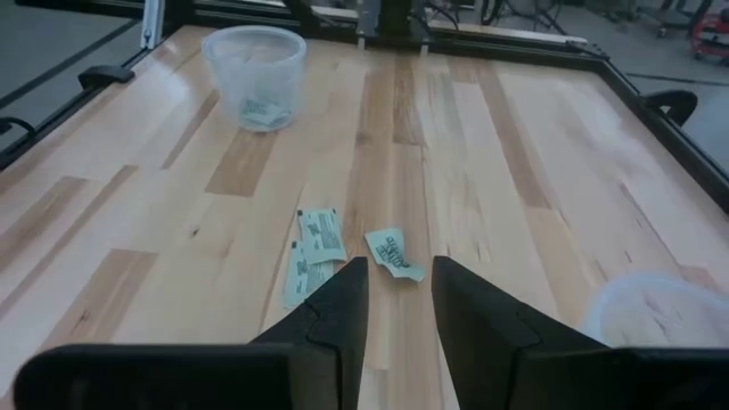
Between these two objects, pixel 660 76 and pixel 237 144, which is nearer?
pixel 237 144

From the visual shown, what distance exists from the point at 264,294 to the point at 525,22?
3.908 m

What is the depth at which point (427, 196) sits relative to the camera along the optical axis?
1.206 ft

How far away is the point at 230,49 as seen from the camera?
0.412 m

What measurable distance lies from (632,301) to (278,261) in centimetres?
28.8

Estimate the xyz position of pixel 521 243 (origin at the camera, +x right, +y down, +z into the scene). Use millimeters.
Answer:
(140, 32, 333)

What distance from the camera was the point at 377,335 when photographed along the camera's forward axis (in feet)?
0.842

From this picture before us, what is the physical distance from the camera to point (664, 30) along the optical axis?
3.683 metres

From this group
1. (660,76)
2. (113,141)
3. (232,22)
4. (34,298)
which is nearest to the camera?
(34,298)

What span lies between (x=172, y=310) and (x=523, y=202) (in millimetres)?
327

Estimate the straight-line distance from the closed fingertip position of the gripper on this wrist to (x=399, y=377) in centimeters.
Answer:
15.7

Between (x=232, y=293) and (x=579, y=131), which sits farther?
(x=579, y=131)

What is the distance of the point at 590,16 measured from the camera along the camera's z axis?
382.4cm

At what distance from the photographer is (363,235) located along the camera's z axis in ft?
1.059

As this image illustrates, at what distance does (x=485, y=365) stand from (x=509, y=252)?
0.897 ft

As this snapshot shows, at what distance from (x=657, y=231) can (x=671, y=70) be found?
3607mm

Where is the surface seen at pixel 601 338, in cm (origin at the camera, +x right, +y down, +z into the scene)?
(17.4, 9.7, 27.0)

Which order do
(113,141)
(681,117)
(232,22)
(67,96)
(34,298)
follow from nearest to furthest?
(34,298) → (113,141) → (67,96) → (681,117) → (232,22)

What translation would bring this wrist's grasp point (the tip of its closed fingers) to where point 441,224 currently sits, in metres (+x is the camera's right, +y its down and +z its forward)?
(0.059, -0.003, 0.231)

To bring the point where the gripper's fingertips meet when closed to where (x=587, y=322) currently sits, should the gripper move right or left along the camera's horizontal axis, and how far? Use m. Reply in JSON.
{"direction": "right", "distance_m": 0.157}

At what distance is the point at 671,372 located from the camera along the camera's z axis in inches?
1.41

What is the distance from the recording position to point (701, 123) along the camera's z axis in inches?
94.83

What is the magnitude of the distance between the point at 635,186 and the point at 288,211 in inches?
15.04

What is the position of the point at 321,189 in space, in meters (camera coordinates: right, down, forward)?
(-0.043, -0.017, 0.360)

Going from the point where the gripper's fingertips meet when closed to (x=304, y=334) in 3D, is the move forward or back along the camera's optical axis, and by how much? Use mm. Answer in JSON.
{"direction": "back", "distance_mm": 47}

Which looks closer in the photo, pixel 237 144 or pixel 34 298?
pixel 34 298

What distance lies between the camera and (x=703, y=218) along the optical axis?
0.382 meters
